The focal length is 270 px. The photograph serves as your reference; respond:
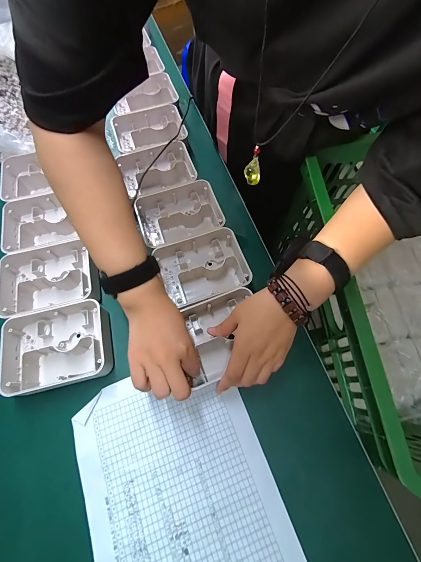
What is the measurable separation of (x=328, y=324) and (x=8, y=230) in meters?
0.517

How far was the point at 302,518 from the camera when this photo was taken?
0.327 m

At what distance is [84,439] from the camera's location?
0.341 m

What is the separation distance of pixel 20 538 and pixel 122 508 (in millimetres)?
119

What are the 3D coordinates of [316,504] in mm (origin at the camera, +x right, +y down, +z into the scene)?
(122, 256, 333)

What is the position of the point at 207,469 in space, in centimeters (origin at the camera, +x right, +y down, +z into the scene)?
(-0.5, 22.4, 33.9)

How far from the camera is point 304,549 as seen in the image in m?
0.316

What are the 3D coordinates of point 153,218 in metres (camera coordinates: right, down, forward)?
(-0.097, -0.107, 0.452)

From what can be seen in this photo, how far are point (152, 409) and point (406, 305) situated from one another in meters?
0.630

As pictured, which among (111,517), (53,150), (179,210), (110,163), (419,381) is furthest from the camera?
(419,381)

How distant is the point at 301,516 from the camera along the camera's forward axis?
328 mm

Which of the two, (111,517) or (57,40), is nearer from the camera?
(57,40)

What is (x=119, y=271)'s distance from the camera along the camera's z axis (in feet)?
0.980

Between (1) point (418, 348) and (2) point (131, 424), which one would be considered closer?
(2) point (131, 424)

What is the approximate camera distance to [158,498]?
1.072ft

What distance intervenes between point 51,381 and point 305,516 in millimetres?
344

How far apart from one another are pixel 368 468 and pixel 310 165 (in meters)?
0.411

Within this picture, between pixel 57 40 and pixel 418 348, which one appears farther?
pixel 418 348

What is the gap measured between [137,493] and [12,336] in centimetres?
25.1

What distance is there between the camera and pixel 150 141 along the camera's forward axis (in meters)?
0.492

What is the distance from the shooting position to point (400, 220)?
0.956 ft

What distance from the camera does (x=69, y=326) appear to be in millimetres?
385

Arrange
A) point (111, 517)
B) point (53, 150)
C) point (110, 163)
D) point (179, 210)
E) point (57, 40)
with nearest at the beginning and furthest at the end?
point (57, 40)
point (53, 150)
point (110, 163)
point (111, 517)
point (179, 210)
